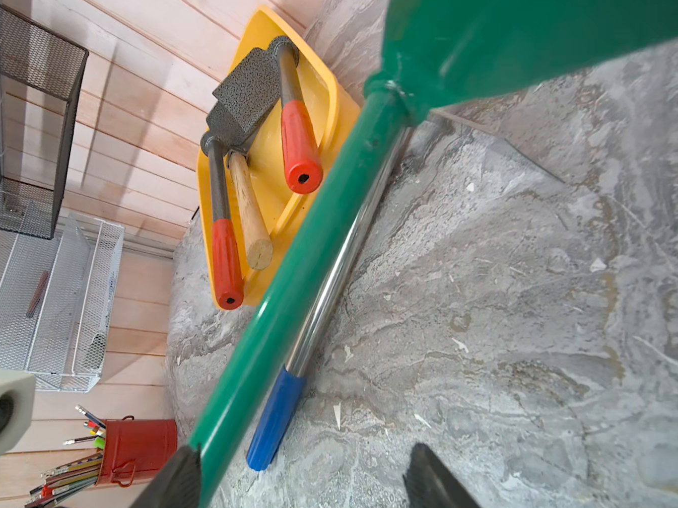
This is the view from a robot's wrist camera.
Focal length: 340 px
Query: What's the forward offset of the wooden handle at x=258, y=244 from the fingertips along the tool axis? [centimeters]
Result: 19.1 cm
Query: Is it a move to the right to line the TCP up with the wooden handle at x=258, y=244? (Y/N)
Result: N
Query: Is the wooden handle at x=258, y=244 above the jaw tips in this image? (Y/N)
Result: Y
